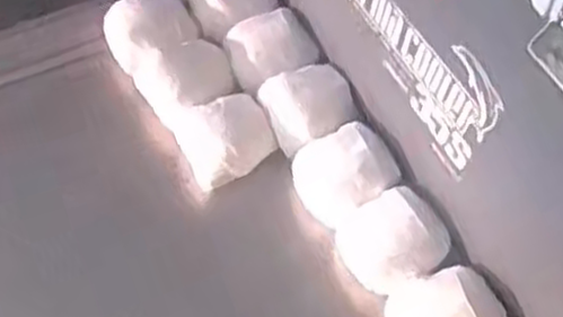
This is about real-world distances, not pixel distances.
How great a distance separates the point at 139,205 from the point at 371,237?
21.6 centimetres

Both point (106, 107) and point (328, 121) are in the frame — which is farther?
point (106, 107)

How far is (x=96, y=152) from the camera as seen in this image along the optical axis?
0.77m

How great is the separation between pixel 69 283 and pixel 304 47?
293mm

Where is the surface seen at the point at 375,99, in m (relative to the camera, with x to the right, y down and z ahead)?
(0.085, -0.053, 0.763)

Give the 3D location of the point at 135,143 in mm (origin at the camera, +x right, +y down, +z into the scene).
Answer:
(-136, -14, 777)

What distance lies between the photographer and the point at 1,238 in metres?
0.74

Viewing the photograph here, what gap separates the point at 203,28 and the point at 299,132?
0.488 feet

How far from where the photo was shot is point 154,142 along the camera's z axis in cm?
77.5

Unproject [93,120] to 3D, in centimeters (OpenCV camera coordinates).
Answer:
(-17.7, -3.6, 77.9)

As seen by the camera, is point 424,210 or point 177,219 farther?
point 177,219

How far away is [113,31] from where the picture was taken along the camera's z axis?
2.498 ft

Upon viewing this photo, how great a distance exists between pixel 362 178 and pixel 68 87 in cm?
30.0

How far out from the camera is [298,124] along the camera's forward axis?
709mm

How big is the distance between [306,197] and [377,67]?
0.14 metres

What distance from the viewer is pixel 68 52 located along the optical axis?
2.613ft

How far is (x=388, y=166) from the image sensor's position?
68.5cm

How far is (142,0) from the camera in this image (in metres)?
0.76

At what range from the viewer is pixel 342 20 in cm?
73.5

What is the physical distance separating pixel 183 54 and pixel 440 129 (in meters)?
0.26
